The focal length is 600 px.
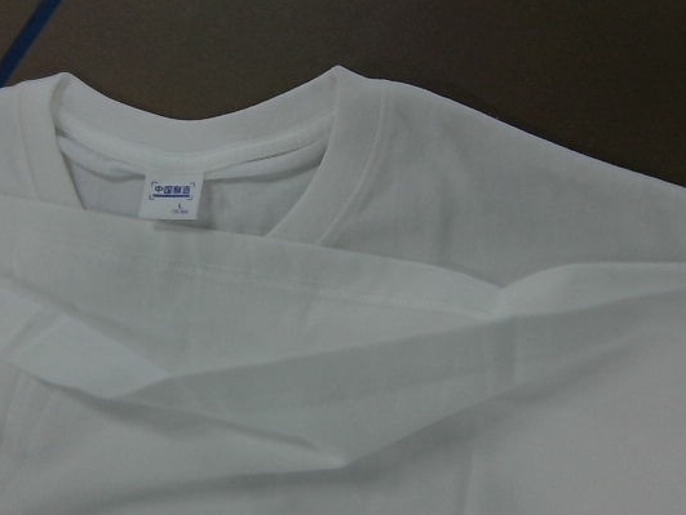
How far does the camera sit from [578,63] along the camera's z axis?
26.0cm

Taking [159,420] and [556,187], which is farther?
[159,420]

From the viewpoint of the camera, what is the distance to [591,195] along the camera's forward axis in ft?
0.849

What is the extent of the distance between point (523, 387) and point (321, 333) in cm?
9.1

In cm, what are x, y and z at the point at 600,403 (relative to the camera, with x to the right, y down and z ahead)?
(10.8, 6.2, 25.6)

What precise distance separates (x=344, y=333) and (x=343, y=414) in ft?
0.118

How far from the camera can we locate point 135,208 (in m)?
0.297

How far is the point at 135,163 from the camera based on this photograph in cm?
29.8

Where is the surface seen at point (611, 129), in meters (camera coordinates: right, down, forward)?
(0.115, -0.055, 0.257)

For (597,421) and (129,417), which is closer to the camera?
(597,421)

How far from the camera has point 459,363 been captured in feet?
0.859

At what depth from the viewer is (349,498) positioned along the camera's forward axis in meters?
0.270

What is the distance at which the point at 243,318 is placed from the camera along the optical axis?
282 mm

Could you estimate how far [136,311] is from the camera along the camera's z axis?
0.293 metres

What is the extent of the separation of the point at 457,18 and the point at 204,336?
18.9 centimetres

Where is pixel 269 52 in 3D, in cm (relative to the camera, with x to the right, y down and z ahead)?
(-3.6, -10.0, 28.7)

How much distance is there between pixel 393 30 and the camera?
0.904 ft

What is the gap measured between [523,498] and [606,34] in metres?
0.203

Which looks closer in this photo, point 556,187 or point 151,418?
point 556,187

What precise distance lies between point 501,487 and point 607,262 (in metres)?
0.106

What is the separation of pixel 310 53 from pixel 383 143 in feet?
0.188
